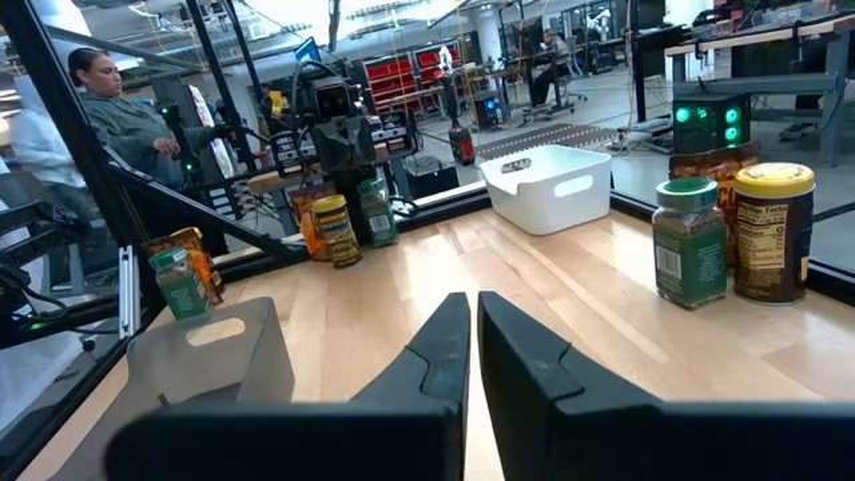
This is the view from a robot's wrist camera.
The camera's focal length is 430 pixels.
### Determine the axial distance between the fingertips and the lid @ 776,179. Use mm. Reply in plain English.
225 millimeters in the pointing direction.

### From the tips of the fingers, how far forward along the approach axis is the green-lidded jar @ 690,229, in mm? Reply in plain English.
Something like 236 millimeters.

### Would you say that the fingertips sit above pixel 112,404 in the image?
Yes.

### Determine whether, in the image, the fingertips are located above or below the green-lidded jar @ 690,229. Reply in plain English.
The fingertips appear below the green-lidded jar @ 690,229 in the image.

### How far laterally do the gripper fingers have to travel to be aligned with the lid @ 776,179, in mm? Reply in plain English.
My estimate is 256 millimeters to the right.

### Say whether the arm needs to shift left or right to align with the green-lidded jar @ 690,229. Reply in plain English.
Right for the green-lidded jar @ 690,229.

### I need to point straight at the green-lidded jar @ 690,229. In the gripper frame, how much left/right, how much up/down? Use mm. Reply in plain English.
The gripper should go 205 millimeters to the right and 61 millimeters down.

